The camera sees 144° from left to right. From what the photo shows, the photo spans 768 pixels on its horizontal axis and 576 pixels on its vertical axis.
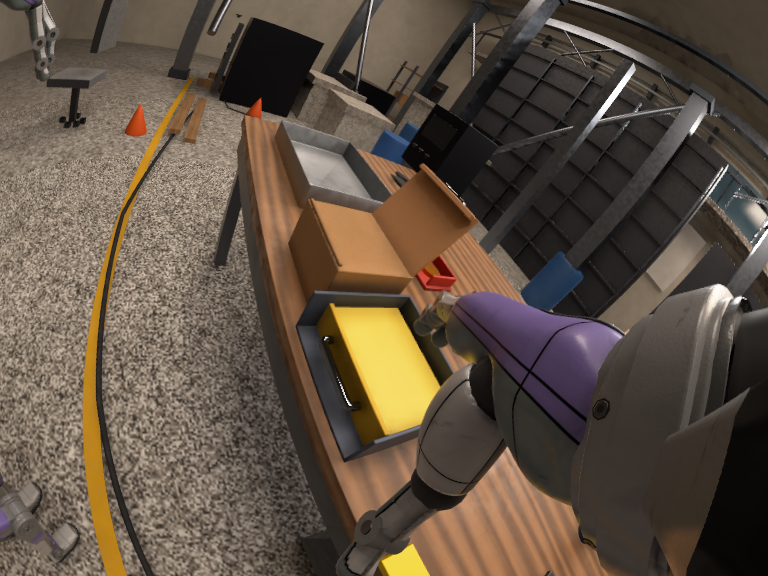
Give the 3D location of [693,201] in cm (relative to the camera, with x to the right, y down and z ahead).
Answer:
(421.4, -117.8, 251.1)

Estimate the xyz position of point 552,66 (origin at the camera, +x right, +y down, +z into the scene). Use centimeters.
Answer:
(313.5, -412.1, 403.3)

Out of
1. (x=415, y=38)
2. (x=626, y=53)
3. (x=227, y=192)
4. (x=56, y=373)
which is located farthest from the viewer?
(x=415, y=38)

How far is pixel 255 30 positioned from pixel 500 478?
5014 mm

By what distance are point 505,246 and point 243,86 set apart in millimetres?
4974

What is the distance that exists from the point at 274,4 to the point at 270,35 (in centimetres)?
471.9

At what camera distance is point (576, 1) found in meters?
2.61

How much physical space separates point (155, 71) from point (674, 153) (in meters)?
7.83

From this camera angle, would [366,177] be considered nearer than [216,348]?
Yes

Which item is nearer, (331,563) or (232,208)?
(331,563)

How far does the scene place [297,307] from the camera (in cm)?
58.1

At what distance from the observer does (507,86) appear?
190.46 inches

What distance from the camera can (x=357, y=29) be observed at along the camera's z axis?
188.60 inches

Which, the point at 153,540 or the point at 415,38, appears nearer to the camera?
the point at 153,540

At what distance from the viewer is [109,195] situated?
141.2cm

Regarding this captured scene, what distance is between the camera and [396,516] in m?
0.09

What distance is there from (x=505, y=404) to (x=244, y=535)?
125.4 centimetres

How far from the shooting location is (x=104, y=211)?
132.1 centimetres

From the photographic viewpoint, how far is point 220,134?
2747 millimetres

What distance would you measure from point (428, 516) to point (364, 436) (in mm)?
368

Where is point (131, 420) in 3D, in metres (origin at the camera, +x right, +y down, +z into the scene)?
(-0.983, 0.516, 0.825)

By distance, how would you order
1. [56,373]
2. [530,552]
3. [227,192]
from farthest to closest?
[227,192] → [56,373] → [530,552]

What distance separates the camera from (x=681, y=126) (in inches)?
81.93
